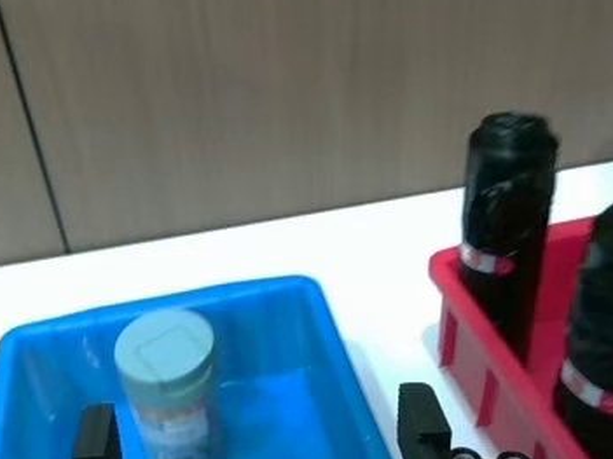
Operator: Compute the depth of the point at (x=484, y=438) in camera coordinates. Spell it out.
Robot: Fifteen inches
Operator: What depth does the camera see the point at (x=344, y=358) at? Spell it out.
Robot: Thirteen inches
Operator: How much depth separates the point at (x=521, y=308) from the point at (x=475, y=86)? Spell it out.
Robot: Six inches
